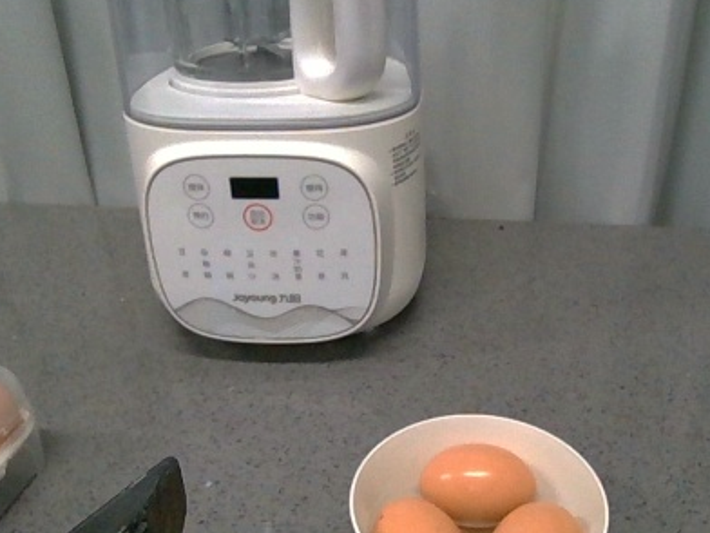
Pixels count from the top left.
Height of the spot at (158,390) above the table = 0.0 centimeters
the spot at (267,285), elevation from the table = 6.8 centimeters
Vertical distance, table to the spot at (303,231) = 10.7 centimeters
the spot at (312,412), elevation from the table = 0.0 centimeters
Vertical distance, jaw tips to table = 21.7 centimeters
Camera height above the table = 28.7 centimeters
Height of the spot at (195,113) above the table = 17.5 centimeters
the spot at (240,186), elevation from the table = 13.7 centimeters
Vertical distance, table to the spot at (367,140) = 16.0 centimeters
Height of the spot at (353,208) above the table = 12.1 centimeters
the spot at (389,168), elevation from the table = 14.0 centimeters
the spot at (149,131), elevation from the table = 16.4 centimeters
